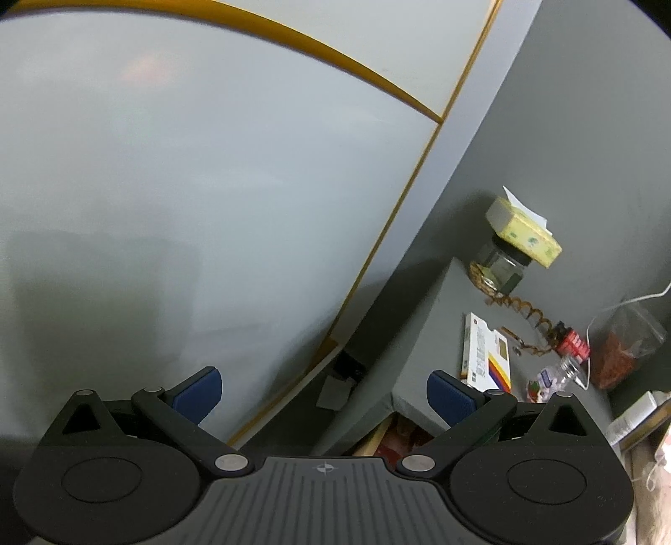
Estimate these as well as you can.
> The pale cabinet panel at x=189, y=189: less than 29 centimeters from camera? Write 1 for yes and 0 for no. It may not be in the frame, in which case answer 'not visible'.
1
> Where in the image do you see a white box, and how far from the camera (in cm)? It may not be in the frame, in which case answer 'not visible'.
x=487, y=356, 33.0 centimeters
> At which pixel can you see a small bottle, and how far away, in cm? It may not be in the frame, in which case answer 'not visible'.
x=562, y=369, 28.3 centimeters
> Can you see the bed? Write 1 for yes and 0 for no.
0
